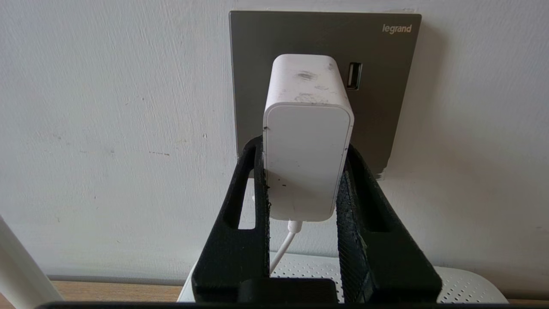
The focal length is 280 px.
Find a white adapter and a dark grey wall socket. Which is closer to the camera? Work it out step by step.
White adapter: at (307, 141), depth: about 10.0 cm
Dark grey wall socket: at (385, 86), depth: about 14.1 cm
Comparison: 10.0 < 14.1
Closer to the camera: white adapter
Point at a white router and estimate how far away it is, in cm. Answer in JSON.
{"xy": [461, 286], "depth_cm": 18.2}
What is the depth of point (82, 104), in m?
0.16
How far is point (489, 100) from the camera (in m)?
0.15
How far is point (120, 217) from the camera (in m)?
0.20
